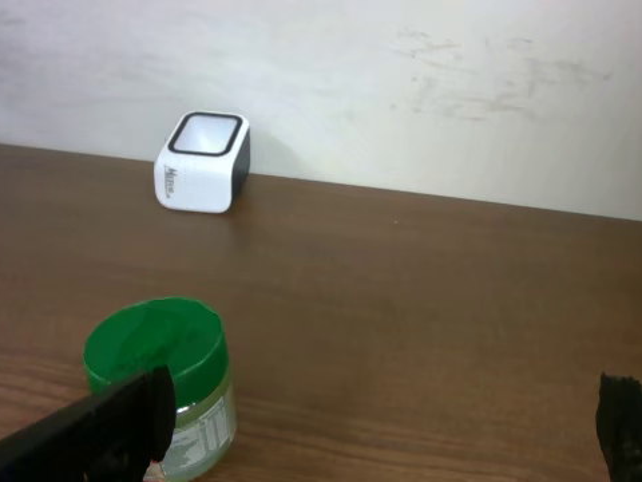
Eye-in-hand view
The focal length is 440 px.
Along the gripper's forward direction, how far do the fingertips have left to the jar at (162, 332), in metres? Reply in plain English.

In the pointing direction, the distance still to close between the jaws and the jar at (162, 332) is 0.112 metres.

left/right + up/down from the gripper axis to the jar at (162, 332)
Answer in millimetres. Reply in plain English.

To center the jar at (162, 332) on the tool axis, the gripper moves 111 millimetres left and 66 millimetres down.

